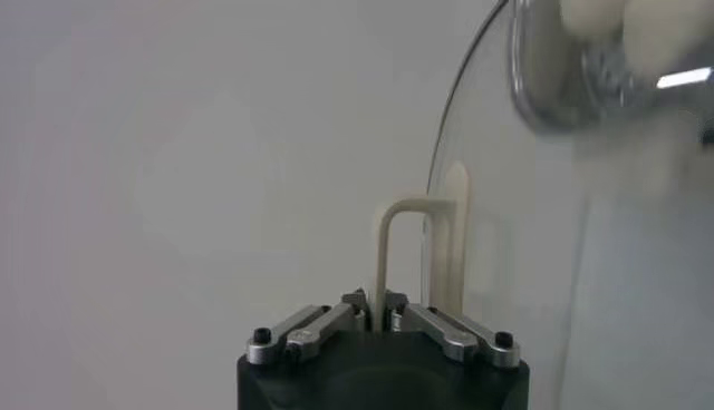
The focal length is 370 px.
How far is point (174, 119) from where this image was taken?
1.755 ft

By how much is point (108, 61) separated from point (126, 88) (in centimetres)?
4.6

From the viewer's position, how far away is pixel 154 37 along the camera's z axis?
1.736ft

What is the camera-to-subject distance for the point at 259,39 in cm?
52.4

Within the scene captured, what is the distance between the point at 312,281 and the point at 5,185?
48.6cm

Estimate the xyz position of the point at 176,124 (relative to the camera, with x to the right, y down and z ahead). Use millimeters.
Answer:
(-267, -121, 535)

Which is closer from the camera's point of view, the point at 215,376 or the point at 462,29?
the point at 462,29

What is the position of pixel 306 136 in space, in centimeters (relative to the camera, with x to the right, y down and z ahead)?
(-7.6, -10.2, 53.2)

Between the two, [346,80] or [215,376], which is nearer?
[346,80]

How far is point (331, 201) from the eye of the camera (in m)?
0.539

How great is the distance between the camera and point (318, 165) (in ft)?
1.757

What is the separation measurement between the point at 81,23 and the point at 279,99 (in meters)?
0.309

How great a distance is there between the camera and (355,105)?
52.9 centimetres

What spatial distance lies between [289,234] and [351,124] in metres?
0.186

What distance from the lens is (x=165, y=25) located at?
527mm

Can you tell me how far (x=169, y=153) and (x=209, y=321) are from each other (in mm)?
260

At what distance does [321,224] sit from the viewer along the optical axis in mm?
542

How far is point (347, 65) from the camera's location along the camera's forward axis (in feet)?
1.721

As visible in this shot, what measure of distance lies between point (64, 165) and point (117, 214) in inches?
4.25

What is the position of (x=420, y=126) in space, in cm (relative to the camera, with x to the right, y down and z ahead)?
(8.9, -11.6, 53.0)
